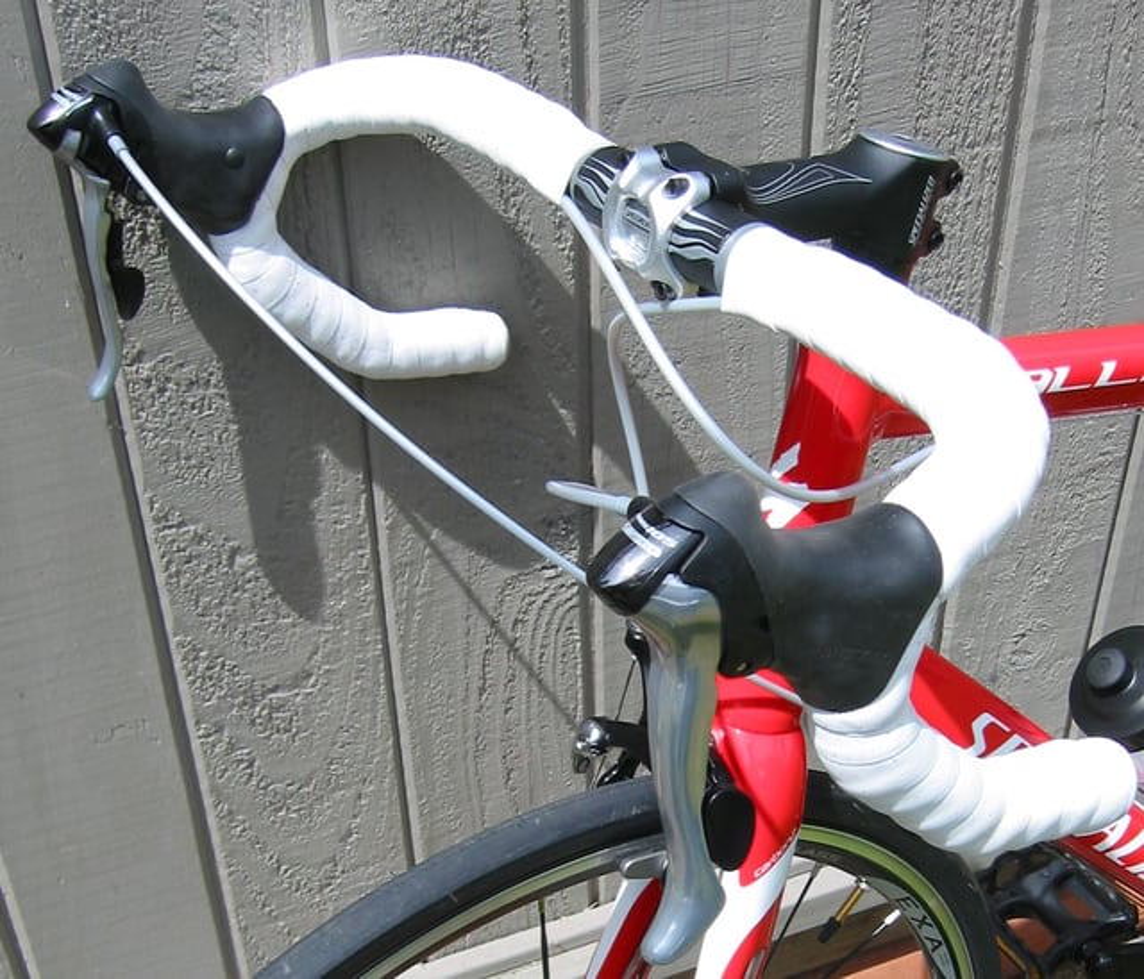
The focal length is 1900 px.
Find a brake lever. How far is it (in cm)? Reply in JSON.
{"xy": [671, 708], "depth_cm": 60.6}
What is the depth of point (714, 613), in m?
0.580
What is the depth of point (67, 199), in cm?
85.8
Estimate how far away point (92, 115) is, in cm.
77.2
